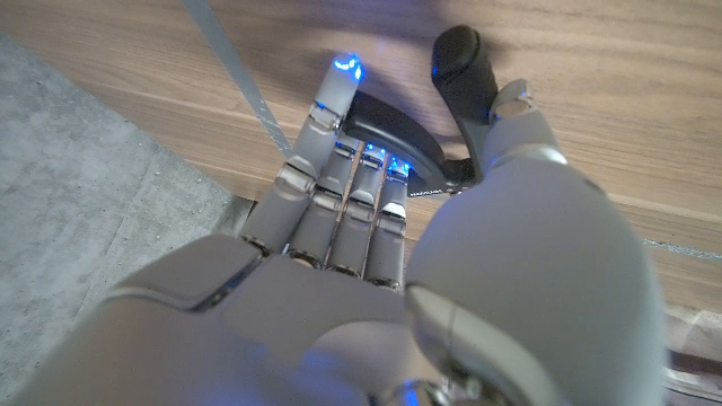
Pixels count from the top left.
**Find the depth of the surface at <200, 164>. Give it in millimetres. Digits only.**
416

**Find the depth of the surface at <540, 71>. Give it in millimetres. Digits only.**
128

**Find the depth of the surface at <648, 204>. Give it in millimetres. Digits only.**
211

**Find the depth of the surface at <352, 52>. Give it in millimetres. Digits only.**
145

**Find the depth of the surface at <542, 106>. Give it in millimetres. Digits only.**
147

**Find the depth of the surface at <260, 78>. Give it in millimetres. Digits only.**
186

